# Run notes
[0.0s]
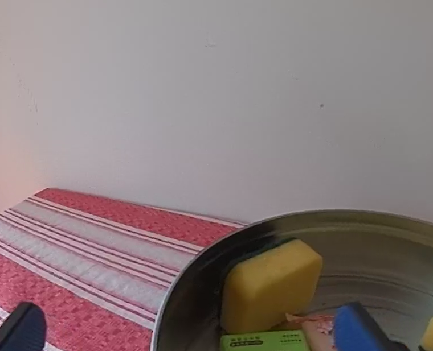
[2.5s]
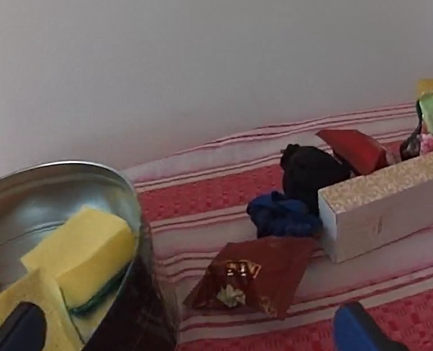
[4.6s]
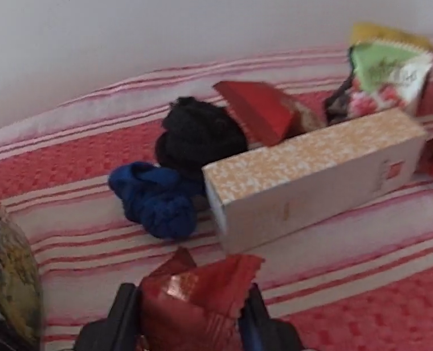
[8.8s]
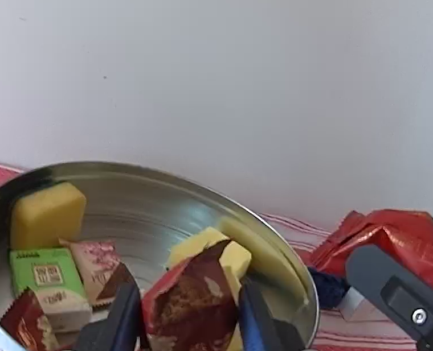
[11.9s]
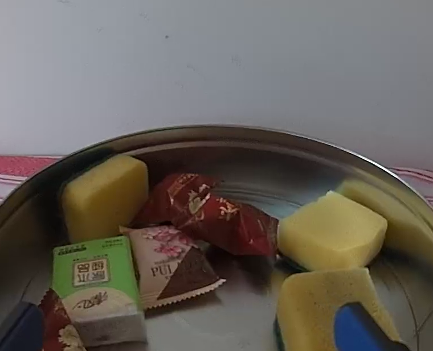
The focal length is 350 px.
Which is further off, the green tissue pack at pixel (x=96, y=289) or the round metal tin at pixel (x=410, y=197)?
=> round metal tin
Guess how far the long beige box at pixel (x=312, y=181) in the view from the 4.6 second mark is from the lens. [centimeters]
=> 13.8
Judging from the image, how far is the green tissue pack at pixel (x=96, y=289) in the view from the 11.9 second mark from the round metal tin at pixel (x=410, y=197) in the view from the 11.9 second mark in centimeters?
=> 20.2
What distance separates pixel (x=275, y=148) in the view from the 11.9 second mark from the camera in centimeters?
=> 28.6
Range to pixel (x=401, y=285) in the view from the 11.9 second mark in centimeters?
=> 21.0
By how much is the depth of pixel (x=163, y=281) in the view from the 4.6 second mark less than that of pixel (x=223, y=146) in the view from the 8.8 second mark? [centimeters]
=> 34.8
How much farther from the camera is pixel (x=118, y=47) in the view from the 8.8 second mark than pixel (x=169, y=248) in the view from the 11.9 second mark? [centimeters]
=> 16.0
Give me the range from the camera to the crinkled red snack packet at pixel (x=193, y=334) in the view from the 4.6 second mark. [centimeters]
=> 9.7
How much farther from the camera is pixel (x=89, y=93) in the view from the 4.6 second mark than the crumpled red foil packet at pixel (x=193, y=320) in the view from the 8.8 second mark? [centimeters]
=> 16.2
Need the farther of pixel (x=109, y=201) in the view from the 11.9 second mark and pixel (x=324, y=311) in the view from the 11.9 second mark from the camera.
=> pixel (x=109, y=201) in the view from the 11.9 second mark
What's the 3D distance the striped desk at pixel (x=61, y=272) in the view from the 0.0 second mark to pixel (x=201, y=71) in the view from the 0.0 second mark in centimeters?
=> 24.3
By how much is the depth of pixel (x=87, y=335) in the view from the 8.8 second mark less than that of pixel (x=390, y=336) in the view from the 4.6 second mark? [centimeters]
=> 2.6
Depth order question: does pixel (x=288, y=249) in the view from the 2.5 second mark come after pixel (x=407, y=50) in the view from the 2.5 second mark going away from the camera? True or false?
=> False.
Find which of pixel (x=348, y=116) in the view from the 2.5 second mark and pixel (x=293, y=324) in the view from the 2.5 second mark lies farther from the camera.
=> pixel (x=348, y=116) in the view from the 2.5 second mark
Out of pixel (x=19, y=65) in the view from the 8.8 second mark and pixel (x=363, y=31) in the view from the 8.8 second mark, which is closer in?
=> pixel (x=19, y=65) in the view from the 8.8 second mark
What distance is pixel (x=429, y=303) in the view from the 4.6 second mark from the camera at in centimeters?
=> 11.8
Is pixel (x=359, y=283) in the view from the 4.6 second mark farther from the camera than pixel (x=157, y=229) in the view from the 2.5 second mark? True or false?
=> False.
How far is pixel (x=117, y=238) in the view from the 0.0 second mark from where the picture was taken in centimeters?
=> 34.5
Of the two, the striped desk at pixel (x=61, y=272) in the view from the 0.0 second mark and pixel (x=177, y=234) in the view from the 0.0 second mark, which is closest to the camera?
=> striped desk at pixel (x=61, y=272) in the view from the 0.0 second mark
